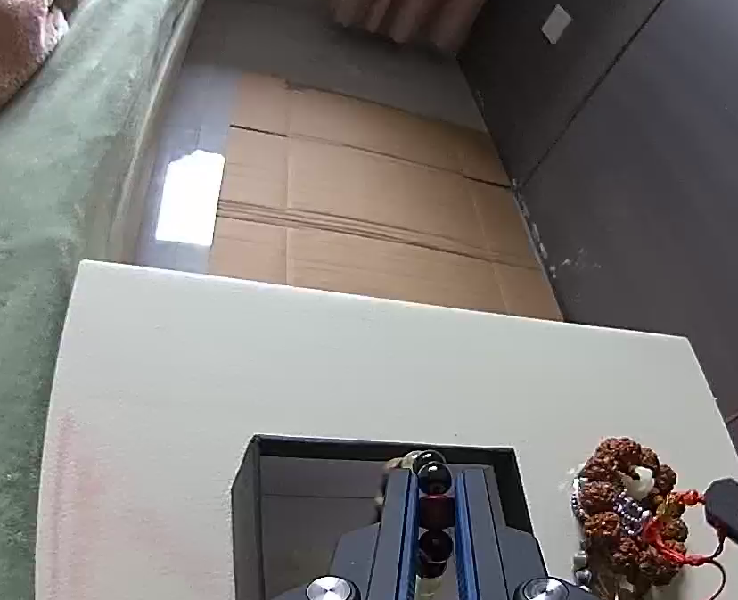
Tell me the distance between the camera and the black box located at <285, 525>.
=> 21 centimetres.
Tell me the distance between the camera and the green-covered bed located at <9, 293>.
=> 23 centimetres.
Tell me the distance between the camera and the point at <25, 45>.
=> 30 centimetres.
